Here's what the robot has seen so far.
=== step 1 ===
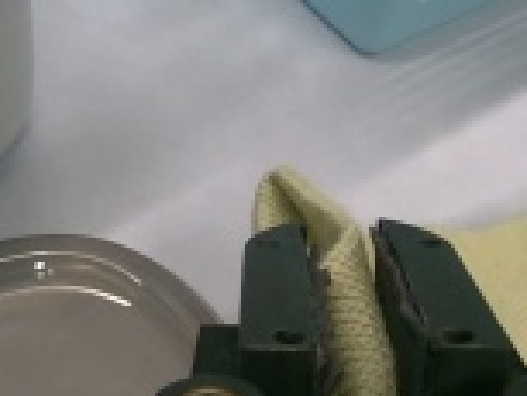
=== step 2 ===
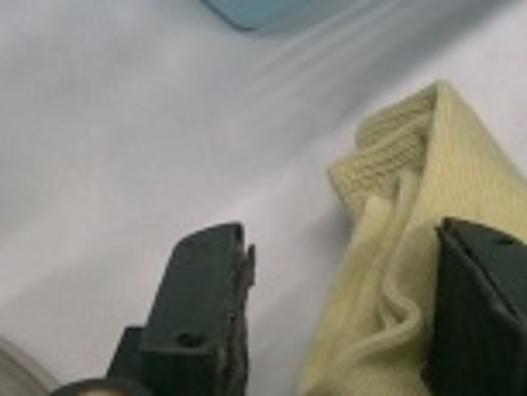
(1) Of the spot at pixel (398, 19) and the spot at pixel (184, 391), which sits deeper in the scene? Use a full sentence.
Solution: Comparing the spot at pixel (398, 19) with the spot at pixel (184, 391), the object at greater depth is the spot at pixel (398, 19).
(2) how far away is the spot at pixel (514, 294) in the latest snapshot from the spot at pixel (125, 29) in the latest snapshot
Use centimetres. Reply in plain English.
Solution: Straight-line distance, the spot at pixel (125, 29) in the latest snapshot to the spot at pixel (514, 294) in the latest snapshot: 11.0cm.
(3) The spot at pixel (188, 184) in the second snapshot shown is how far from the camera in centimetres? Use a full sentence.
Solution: The estimated depth of the spot at pixel (188, 184) in the second snapshot shown from the camera is 14.2cm.
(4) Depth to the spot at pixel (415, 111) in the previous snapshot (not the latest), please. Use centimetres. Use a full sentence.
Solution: The distance from the camera to the spot at pixel (415, 111) in the previous snapshot (not the latest) is 18.6cm.
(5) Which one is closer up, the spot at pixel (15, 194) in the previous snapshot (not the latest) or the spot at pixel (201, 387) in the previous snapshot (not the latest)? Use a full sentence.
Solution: Of the spot at pixel (15, 194) in the previous snapshot (not the latest) and the spot at pixel (201, 387) in the previous snapshot (not the latest), the shallower in depth is the spot at pixel (201, 387) in the previous snapshot (not the latest).
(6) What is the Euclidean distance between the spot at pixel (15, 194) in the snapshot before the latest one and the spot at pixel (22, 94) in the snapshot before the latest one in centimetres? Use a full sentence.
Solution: The 3D distance between the spot at pixel (15, 194) in the snapshot before the latest one and the spot at pixel (22, 94) in the snapshot before the latest one comes to 2.1cm.
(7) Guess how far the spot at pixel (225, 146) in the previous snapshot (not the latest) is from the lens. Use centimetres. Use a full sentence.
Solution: The range from the camera to the spot at pixel (225, 146) in the previous snapshot (not the latest) is 17.2cm.
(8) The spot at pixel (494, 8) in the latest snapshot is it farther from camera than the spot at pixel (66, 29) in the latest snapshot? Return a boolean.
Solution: true
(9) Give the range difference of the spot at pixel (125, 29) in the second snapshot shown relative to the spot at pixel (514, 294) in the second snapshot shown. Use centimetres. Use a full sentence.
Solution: Relative to the spot at pixel (514, 294) in the second snapshot shown, the spot at pixel (125, 29) in the second snapshot shown is further back by 8.3cm.
